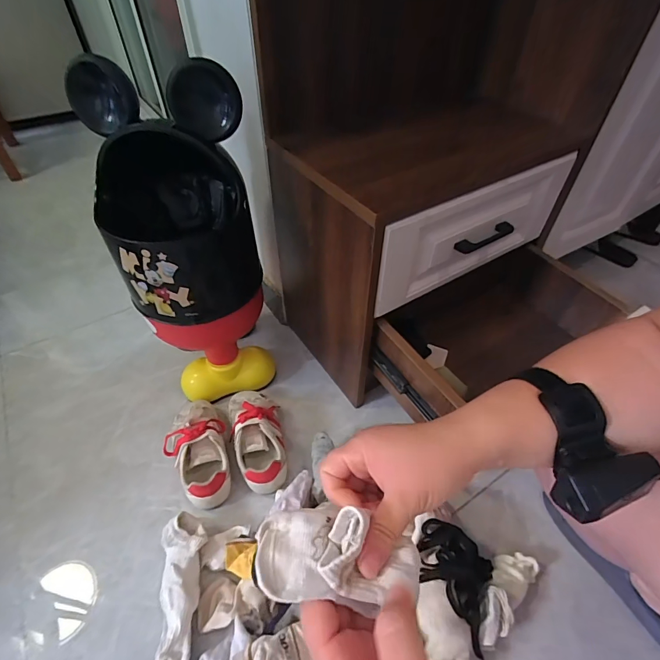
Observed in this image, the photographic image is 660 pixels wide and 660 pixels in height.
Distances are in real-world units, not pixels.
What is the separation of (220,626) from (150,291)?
1.601 feet

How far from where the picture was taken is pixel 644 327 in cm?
30.6

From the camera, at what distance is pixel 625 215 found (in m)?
0.96

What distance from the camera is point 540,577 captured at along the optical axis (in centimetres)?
58.6

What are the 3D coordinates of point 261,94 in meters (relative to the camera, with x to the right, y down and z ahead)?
(-0.107, -0.366, 0.595)

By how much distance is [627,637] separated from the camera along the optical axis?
54.6 centimetres

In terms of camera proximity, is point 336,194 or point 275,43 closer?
point 336,194

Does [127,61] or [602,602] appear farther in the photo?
[127,61]

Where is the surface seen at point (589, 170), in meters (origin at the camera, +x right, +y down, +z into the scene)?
(0.482, -0.296, 0.711)

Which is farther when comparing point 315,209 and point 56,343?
point 56,343

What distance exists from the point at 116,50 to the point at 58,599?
246.7 centimetres

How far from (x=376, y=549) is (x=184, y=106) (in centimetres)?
53.6

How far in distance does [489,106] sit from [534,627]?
0.86 m

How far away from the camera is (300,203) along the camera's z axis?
635mm

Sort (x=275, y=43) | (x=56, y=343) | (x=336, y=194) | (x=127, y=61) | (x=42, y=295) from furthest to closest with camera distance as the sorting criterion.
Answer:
(x=127, y=61) → (x=42, y=295) → (x=56, y=343) → (x=275, y=43) → (x=336, y=194)

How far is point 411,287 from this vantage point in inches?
24.47

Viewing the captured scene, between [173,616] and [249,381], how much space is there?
403mm

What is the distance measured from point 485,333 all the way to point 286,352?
441 mm

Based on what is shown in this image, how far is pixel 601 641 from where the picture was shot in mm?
544

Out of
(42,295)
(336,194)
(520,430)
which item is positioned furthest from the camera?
(42,295)

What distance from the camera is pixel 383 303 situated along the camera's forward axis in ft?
1.97

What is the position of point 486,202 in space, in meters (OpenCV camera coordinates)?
(0.236, -0.193, 0.578)

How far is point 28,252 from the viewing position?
1.23 m
